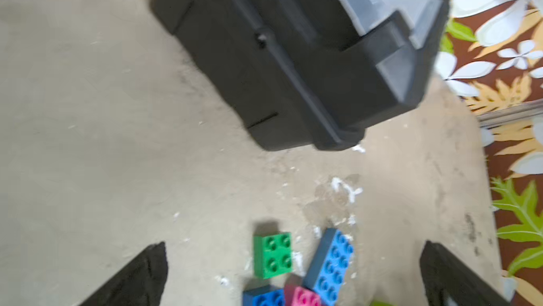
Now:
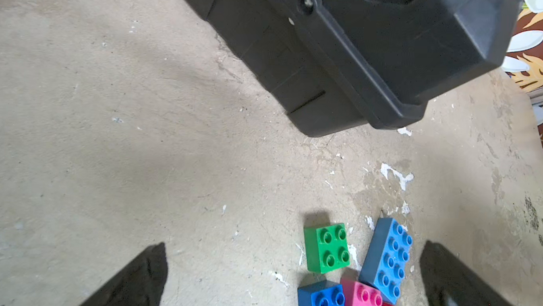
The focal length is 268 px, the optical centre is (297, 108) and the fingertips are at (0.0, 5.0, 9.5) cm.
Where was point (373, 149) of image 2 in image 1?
[326, 163]
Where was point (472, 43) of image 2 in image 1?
[391, 89]
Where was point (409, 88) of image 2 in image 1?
[346, 119]
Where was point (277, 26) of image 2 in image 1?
[238, 51]
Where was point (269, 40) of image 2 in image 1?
[232, 60]
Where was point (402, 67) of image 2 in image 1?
[340, 101]
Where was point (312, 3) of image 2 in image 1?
[265, 39]
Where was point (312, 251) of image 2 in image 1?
[258, 257]
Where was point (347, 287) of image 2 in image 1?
[288, 291]
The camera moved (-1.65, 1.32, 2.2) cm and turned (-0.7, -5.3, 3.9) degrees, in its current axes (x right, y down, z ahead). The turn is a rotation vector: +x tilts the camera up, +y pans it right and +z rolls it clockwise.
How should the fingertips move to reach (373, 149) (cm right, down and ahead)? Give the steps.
Match in image 1: (326, 163)
Lens distortion: small
With the camera's turn undone = (326, 163) rotated by (0.7, 5.3, -3.9) degrees = (355, 157)
Parallax in x = 355 − 373 = -18 px
Pixels from centre = 355 − 297 = 58 px
Depth = (focal length × move right − pixels from centre × move ahead) ÷ parallax = (268 × (-1.65) − 58 × 2.2) ÷ (-18) = (-442.2 − 127.6) ÷ (-18) = -569.8 ÷ (-18) = 31.7 cm
Right of the camera ≈ 9.1 cm
Down from the camera ≈ 4.5 cm
From the fingertips = (right, down, depth) − fingertips = (9.1, 4.5, 31.7) − (0.0, 5.0, 9.5) = (9.1, -0.5, 22.2) cm
Would the fingertips close on that exact spot? no
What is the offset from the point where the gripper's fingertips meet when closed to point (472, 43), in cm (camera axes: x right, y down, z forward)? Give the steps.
Match in image 1: (391, 89)
Lens distortion: small
With the camera's turn undone = (391, 89) rotated by (0.7, 5.3, -3.9) degrees = (418, 77)
Parallax in x = 418 − 472 = -54 px
Pixels from centre = 418 − 297 = 121 px
Depth = (focal length × move right − pixels from centre × move ahead) ÷ parallax = (268 × (-1.65) − 121 × 2.2) ÷ (-54) = (-442.2 − 266.2) ÷ (-54) = -708.4 ÷ (-54) = 13.1 cm
Right of the camera ≈ 8.6 cm
Down from the camera ≈ -3.0 cm
From the fingertips = (right, down, depth) − fingertips = (8.6, -3.0, 13.1) − (0.0, 5.0, 9.5) = (8.6, -8.0, 3.6) cm
Would the fingertips close on that exact spot? no
